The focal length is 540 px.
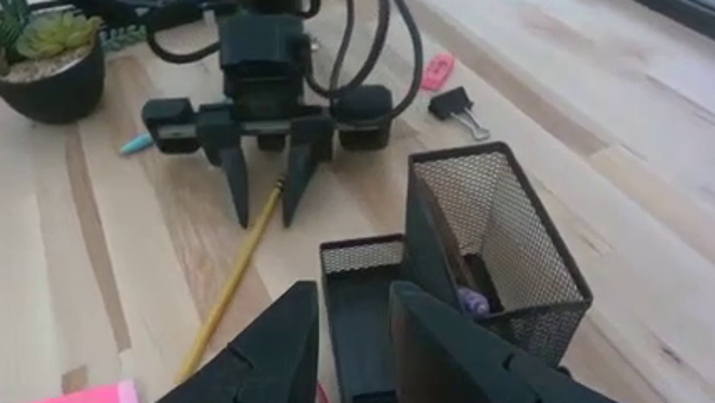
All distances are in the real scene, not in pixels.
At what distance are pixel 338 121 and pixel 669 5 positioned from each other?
1.298 feet

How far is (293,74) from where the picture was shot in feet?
1.262

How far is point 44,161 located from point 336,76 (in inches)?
10.26

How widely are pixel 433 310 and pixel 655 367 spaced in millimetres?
282

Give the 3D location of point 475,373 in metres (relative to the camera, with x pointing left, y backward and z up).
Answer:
(-0.015, -0.070, -0.022)

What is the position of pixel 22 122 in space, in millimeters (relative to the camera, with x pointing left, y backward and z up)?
(311, -473, 73)

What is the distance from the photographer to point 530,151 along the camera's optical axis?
17.44 inches

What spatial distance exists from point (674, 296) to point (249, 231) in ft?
0.902

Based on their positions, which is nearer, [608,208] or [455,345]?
[455,345]

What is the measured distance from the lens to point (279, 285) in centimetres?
35.3

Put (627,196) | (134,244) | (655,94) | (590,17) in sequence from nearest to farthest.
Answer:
(134,244) → (627,196) → (655,94) → (590,17)

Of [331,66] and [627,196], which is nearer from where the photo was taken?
[627,196]

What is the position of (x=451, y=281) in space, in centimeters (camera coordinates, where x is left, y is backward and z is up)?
(-4.0, -24.2, -3.5)

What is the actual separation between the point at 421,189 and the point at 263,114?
0.160 m

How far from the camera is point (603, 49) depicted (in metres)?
0.547

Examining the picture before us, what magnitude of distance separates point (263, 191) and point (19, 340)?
19.3cm

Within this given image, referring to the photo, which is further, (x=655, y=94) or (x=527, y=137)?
(x=655, y=94)

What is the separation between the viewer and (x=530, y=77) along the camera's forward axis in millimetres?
515

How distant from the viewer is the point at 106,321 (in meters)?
0.331

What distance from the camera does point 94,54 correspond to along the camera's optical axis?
454 mm

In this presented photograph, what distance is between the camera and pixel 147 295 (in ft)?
1.134

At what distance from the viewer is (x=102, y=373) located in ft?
1.006

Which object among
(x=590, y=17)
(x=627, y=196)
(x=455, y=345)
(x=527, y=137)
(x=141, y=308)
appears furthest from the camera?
(x=590, y=17)
